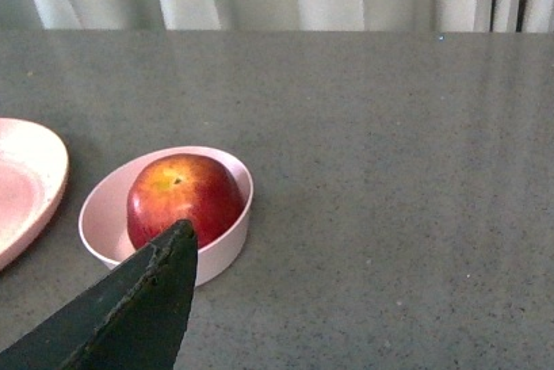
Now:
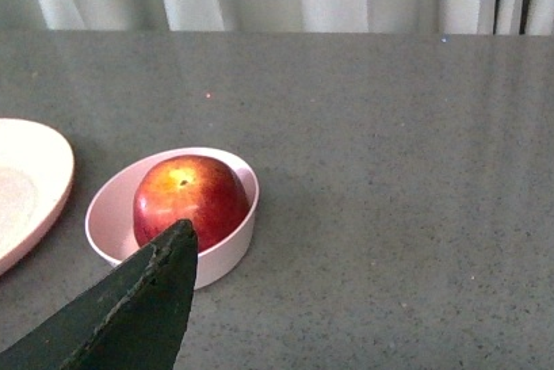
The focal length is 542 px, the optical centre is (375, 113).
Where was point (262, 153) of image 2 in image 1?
[257, 152]
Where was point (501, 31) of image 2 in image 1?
[498, 29]
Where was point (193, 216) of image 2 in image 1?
[186, 215]
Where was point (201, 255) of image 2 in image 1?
[198, 255]
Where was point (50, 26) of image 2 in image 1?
[46, 25]
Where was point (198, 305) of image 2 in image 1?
[193, 305]
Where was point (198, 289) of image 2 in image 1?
[195, 288]
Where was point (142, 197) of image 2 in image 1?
[136, 196]
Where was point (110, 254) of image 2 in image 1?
[104, 253]
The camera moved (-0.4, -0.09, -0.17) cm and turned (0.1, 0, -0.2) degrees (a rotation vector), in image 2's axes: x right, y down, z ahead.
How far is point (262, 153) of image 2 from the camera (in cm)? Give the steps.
In image 1: (257, 152)
Lens distortion: small
Without the rotation = (257, 152) rotated by (-0.1, 0, 0.2) degrees = (257, 153)
Shift in x = 257 - 262 = -5 px, too small to triangulate
Depth ≈ 50.7 cm
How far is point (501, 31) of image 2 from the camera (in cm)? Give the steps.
In image 1: (498, 29)
Lens distortion: small
Without the rotation = (498, 29) rotated by (-0.1, 0, 0.2) degrees = (498, 30)
Shift in x = 498 - 501 = -3 px, too small to triangulate
Depth ≈ 71.8 cm
